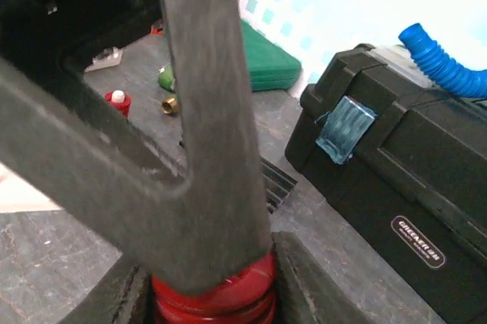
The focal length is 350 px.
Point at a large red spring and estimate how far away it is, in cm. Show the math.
Pixel: (227, 319)
Endpoints: (155, 311), (275, 302)
Apparent size = √((275 − 155)² + (311 − 302)²) = 120 px
Physical size ≈ 2.6 cm
Depth = focal length × physical size ÷ apparent size = 350 × 2.6 ÷ 120 = 7.6 cm
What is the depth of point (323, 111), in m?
0.427
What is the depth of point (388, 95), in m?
0.371
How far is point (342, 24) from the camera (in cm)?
62.8
